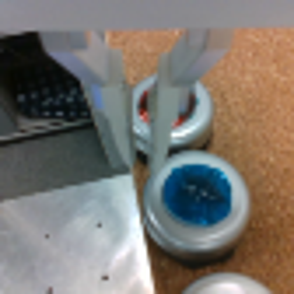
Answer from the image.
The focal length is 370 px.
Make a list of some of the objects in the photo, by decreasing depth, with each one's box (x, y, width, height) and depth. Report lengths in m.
1. metal plate: [0, 175, 154, 119]; 0.692 m
2. round silver container: [133, 77, 81, 77]; 0.256 m
3. round silver container: [144, 150, 104, 112]; 0.214 m

